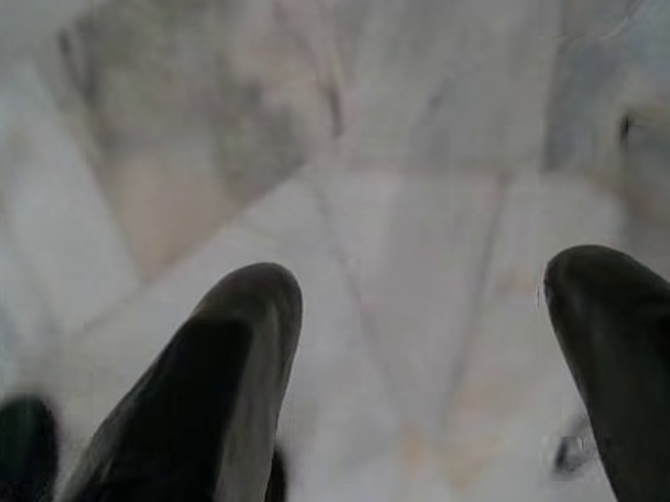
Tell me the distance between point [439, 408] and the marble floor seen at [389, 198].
25 cm
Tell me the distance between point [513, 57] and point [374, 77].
17 cm
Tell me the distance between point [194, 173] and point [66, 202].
15 cm
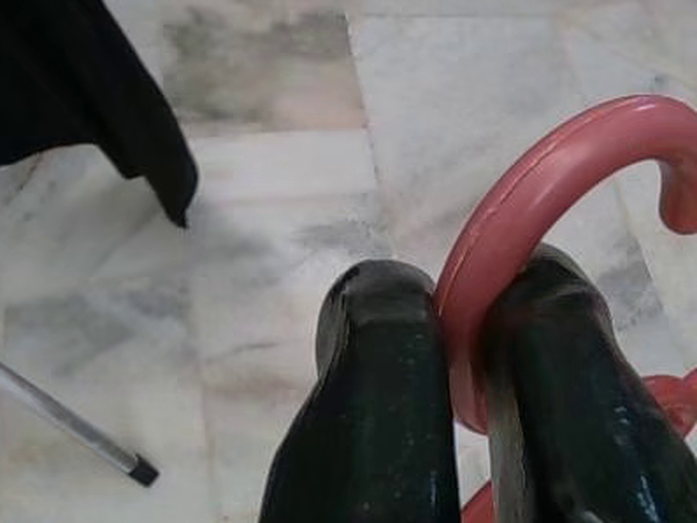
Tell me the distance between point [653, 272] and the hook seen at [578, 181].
88 cm
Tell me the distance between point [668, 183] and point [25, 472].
94 cm
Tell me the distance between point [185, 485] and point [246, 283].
26 cm
